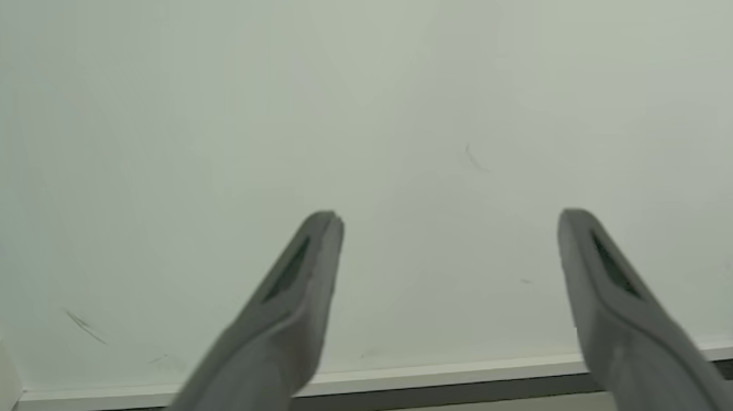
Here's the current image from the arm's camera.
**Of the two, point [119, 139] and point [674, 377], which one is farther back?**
point [119, 139]

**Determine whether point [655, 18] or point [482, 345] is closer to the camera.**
point [655, 18]

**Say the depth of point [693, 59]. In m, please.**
0.534

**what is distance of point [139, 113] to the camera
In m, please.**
0.576

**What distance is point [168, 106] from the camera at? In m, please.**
0.572

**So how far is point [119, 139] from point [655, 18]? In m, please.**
0.574

